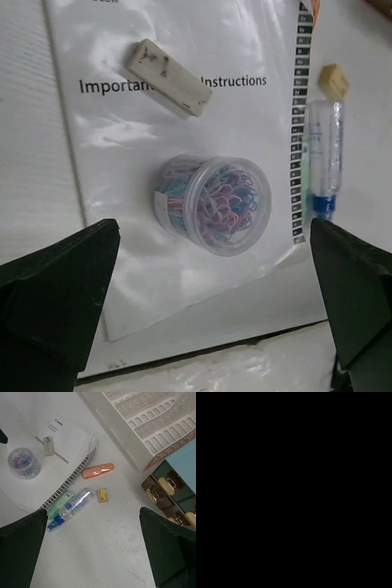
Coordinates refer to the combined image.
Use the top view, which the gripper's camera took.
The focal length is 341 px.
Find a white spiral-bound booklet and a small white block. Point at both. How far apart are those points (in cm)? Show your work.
White spiral-bound booklet: pixel (119, 140), depth ~ 20.9 cm
Small white block: pixel (167, 77), depth ~ 21.3 cm
Offset across the image ~ 5.0 cm
Depth offset = 21.3 - 20.9 = 0.4 cm
Total distance = sqrt(offset across the image**2 + depth offset**2) = sqrt(5.0**2 + 0.4**2) = 5.0 cm
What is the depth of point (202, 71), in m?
0.24
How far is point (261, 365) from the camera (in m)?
0.33
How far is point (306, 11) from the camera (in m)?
0.25
